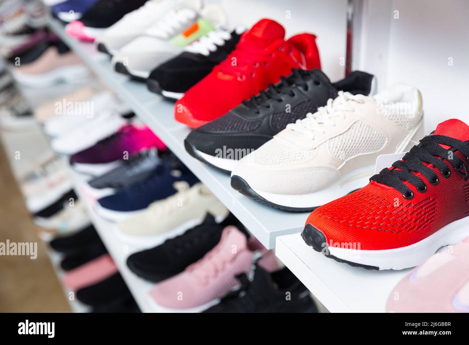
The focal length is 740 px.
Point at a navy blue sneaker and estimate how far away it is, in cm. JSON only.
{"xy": [145, 192], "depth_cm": 145.9}
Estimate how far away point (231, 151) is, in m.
0.946
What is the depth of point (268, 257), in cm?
130.7
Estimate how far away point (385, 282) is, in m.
0.782
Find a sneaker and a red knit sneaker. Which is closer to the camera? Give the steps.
Sneaker: at (329, 148), depth ≈ 88.0 cm
Red knit sneaker: at (246, 71), depth ≈ 104.2 cm
Depths: 88.0 < 104.2
Answer: sneaker
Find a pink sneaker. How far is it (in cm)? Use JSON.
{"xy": [211, 274], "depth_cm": 124.6}
